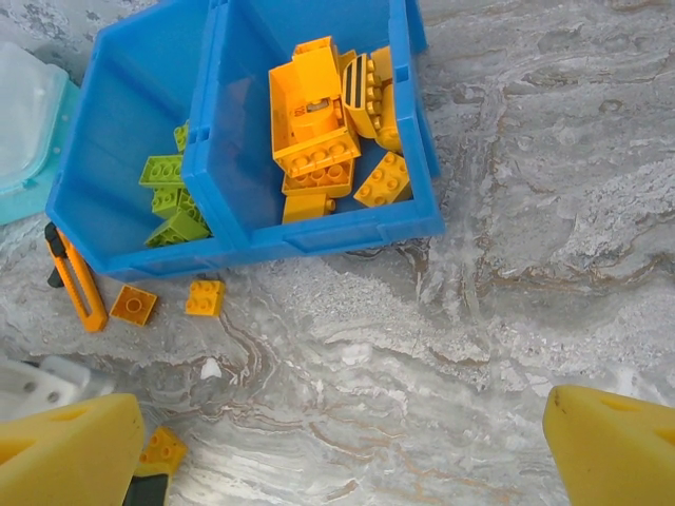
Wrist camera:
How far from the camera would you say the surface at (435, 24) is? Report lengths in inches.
The surface at (435, 24) sits about 15.3 in away.
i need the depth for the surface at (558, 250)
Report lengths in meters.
The camera is 0.279 m from the surface at (558, 250).
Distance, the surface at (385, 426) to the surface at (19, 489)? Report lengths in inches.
About 9.9 in, straight-line.
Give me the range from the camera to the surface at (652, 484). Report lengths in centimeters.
6.4 cm from the camera.
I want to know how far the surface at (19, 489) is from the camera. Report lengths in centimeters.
The depth is 6.0 cm.
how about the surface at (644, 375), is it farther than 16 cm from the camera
Yes.
